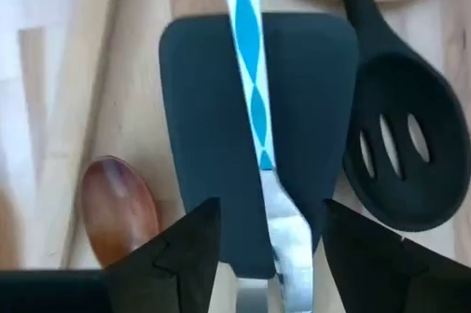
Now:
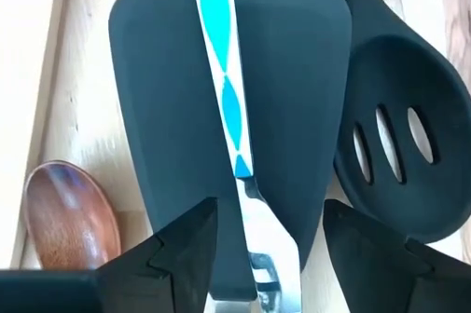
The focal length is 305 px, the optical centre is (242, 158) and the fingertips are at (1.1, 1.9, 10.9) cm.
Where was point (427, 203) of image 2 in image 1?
[423, 197]
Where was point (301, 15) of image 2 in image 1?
[316, 39]
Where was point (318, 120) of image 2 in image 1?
[329, 124]
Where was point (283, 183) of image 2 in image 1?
[299, 174]
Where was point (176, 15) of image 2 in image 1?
[214, 40]
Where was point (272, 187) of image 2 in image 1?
[290, 177]
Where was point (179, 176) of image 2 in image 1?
[212, 169]
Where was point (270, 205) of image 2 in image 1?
[289, 192]
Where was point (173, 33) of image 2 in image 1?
[211, 54]
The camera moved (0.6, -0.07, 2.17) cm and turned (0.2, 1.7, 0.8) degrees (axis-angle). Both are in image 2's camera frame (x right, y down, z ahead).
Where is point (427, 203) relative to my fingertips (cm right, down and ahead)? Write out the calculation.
Match in image 1: (423, 197)
Lens distortion: small
Without the rotation = (423, 197) rotated by (-0.2, -1.7, -0.8) degrees = (412, 195)
Parallax in x = 412 - 427 = -15 px
Pixels from centre = 412 - 242 = 170 px
Depth = (focal length · move right - pixels from centre · move ahead) / parallax = (305 · 0.6 - 170 · 2.17) / (-15) = (183 - 368.9) / (-15) = -185.9 / (-15) = 12.4 cm
Right of the camera = (x - centre x) · depth / focal length = (427 - 242) · 12.4 / 305 = 7.5 cm
Down from the camera = (y - centre y) · depth / focal length = (203 - 158) · 12.4 / 305 = 1.8 cm
From the fingertips = (right, down, depth) - fingertips = (7.5, 1.8, 12.4) - (1.1, 1.9, 10.9) = (6.4, -0.1, 1.5) cm
If I closed now, would that point be between the fingertips? no
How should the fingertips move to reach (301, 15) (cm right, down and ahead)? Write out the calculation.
Match in image 1: (316, 39)
Lens distortion: small
Without the rotation = (316, 39) rotated by (-0.2, -1.7, -0.8) degrees = (305, 40)
Parallax in y = 40 - 15 = 25 px
Pixels from centre = 40 - 158 = -118 px
Depth = (focal length · move down - pixels from centre · move ahead) / parallax = (305 · (-0.07) - (-118) · 2.17) / 25 = (-21.35 - (-256.06)) / 25 = 234.71 / 25 = 9.4 cm
Right of the camera = (x - centre x) · depth / focal length = (301 - 242) · 9.4 / 305 = 1.8 cm
Down from the camera = (y - centre y) · depth / focal length = (15 - 158) · 9.4 / 305 = -4.4 cm
From the fingertips = (right, down, depth) - fingertips = (1.8, -4.4, 9.4) - (1.1, 1.9, 10.9) = (0.7, -6.3, -1.5) cm
If I closed now, would that point be between the fingertips? no
